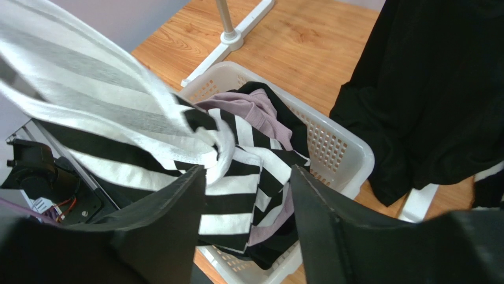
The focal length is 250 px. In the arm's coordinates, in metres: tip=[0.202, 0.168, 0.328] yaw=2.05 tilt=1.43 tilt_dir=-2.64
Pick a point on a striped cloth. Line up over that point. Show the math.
Striped cloth: pixel (134, 132)
Going straight down, the gripper lands at: (275, 231)
Gap right in the image: about -0.094 m
Gap up in the image: about 0.047 m
Image right, in the arm's axes = (cos(yaw), sin(yaw)) = (cos(2.05), sin(2.05)) = (-0.461, 0.887)
Image up, in the arm's axes = (-sin(yaw), cos(yaw)) = (-0.887, -0.461)
Move = gap right * image right + gap up * image up = -0.094 * (-0.461, 0.887) + 0.047 * (-0.887, -0.461) = (0.002, -0.105) m
Target = tip + move = (0.202, 0.168) + (0.002, -0.105) = (0.204, 0.063) m
Length of the move = sqrt(0.002^2 + (-0.105)^2) = 0.105 m
Lined up already (within 0.02 m)? 0.105 >= 0.02, so no
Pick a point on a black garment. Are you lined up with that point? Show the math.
Black garment: pixel (419, 105)
Going straight down, the gripper lands at: (275, 231)
Gap right in the image: about 0.206 m
Gap up in the image: about 0.157 m
Image right, in the arm's axes = (cos(yaw), sin(yaw)) = (cos(2.05), sin(2.05)) = (-0.461, 0.887)
Image up, in the arm's axes = (-sin(yaw), cos(yaw)) = (-0.887, -0.461)
Move = gap right * image right + gap up * image up = 0.206 * (-0.461, 0.887) + 0.157 * (-0.887, -0.461) = (-0.234, 0.110) m
Target = tip + move = (0.202, 0.168) + (-0.234, 0.110) = (-0.032, 0.278) m
Length of the move = sqrt((-0.234)^2 + 0.110^2) = 0.259 m
Lined up (within 0.02 m)? 0.259 >= 0.02, so no
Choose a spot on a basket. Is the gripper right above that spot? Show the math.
Basket: pixel (341, 157)
Going straight down, the gripper lands at: (275, 231)
Gap right in the image: about 0.106 m
Gap up in the image: about 0.125 m
Image right, in the arm's axes = (cos(yaw), sin(yaw)) = (cos(2.05), sin(2.05)) = (-0.461, 0.887)
Image up, in the arm's axes = (-sin(yaw), cos(yaw)) = (-0.887, -0.461)
Move = gap right * image right + gap up * image up = 0.106 * (-0.461, 0.887) + 0.125 * (-0.887, -0.461) = (-0.160, 0.036) m
Target = tip + move = (0.202, 0.168) + (-0.160, 0.036) = (0.042, 0.204) m
Length of the move = sqrt((-0.160)^2 + 0.036^2) = 0.164 m
Lined up (within 0.02 m)? 0.164 >= 0.02, so no
